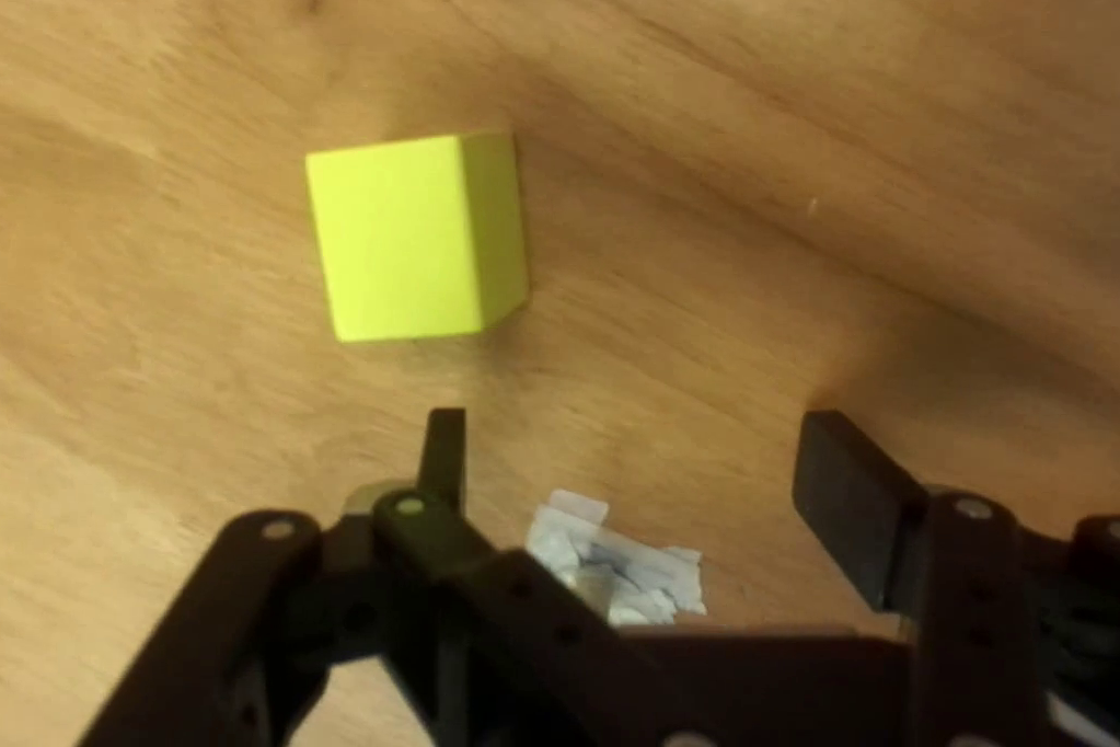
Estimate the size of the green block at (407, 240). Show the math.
True size ≈ 3.9 cm
Edges: (321, 251), (521, 226)
Apparent size = sqrt((521 - 321)^2 + (251 - 226)^2) = 202 px
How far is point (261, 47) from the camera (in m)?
0.162
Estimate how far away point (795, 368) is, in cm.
16.2
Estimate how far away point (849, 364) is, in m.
0.159
